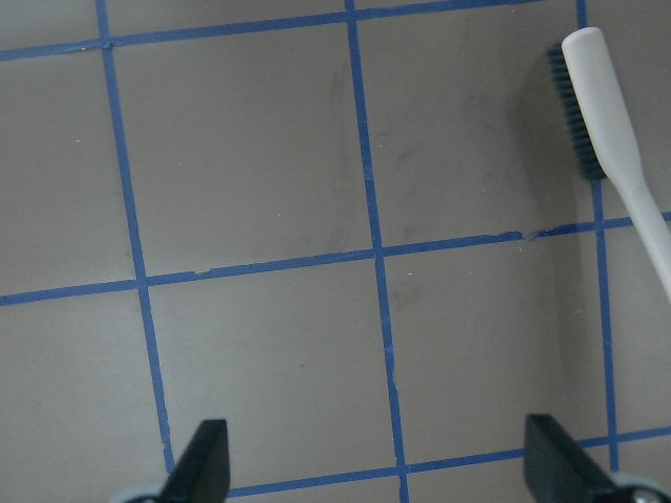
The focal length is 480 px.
Q1. what is distance between the spot at pixel <301, 208> and the spot at pixel <344, 300>
Report lengths in cm.
A1. about 10.7 centimetres

Q2. what is distance between the spot at pixel <133, 355> and the spot at pixel <210, 175>
Report lengths in cm.
A2. about 20.4 centimetres

Q3. what is distance between the spot at pixel <603, 96> and the spot at pixel <235, 424>
Report lengths in cm.
A3. about 49.1 centimetres

Q4. Range to the spot at pixel <344, 300>? Report lengths in cm.
A4. about 51.1 centimetres

Q5. Looking at this photo, what's the depth of the spot at pixel <235, 424>? Report lengths in cm.
A5. about 51.7 centimetres

